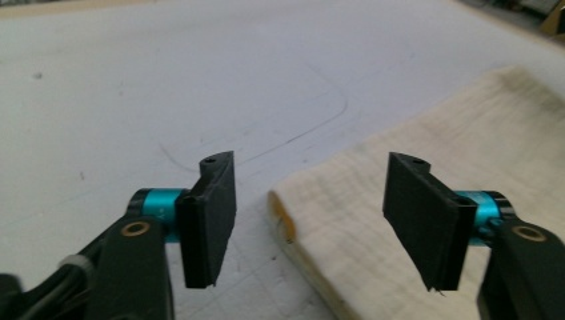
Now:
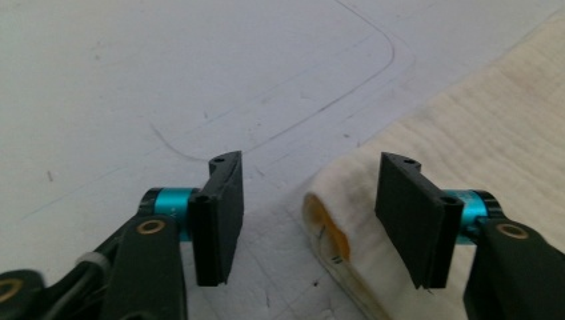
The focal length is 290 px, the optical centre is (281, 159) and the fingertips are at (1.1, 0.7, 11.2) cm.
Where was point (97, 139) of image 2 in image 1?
[118, 152]
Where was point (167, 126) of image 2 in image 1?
[172, 146]
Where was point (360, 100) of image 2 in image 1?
[317, 136]
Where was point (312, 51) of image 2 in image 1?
[285, 99]
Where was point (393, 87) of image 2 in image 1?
[343, 129]
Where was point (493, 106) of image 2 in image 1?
[410, 145]
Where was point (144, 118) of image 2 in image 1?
[155, 139]
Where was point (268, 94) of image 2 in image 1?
[249, 128]
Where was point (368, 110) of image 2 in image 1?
[322, 143]
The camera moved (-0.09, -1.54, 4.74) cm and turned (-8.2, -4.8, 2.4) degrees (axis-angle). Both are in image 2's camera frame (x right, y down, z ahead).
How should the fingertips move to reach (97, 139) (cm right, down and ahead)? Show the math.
Match in image 1: (118, 152)
Lens distortion: small
Corrected for the turn = (118, 152) rotated by (8.2, 4.8, -2.4) degrees = (146, 117)
Shift in x = 146 - 97 = 49 px
Pixels from centre = 146 - 281 = -135 px
Depth = (focal length * move right - pixels from centre * move ahead) / shift = (290 * (-0.09) - (-135) * 4.74) / 49 = (-26.1 - (-639.9)) / 49 = 613.8 / 49 = 12.5 cm
Right of the camera = (x - centre x) * depth / focal length = (97 - 281) * 12.5 / 290 = -7.9 cm
Down from the camera = (y - centre y) * depth / focal length = (139 - 159) * 12.5 / 290 = -0.9 cm
Offset = (right, down, depth) - fingertips = (-7.9, -0.9, 12.5) - (1.1, 0.7, 11.2) = (-9.0, -1.6, 1.3) cm
Between the fingers? no
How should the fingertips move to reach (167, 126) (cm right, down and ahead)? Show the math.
Match in image 1: (172, 146)
Lens distortion: small
Corrected for the turn = (172, 146) rotated by (8.2, 4.8, -2.4) degrees = (196, 109)
Shift in x = 196 - 167 = 29 px
Pixels from centre = 196 - 281 = -85 px
Depth = (focal length * move right - pixels from centre * move ahead) / shift = (290 * (-0.09) - (-85) * 4.74) / 29 = (-26.1 - (-402.9)) / 29 = 376.8 / 29 = 13.0 cm
Right of the camera = (x - centre x) * depth / focal length = (167 - 281) * 13.0 / 290 = -5.1 cm
Down from the camera = (y - centre y) * depth / focal length = (126 - 159) * 13.0 / 290 = -1.5 cm
Offset = (right, down, depth) - fingertips = (-5.1, -1.5, 13.0) - (1.1, 0.7, 11.2) = (-6.2, -2.2, 1.8) cm
Between the fingers? no
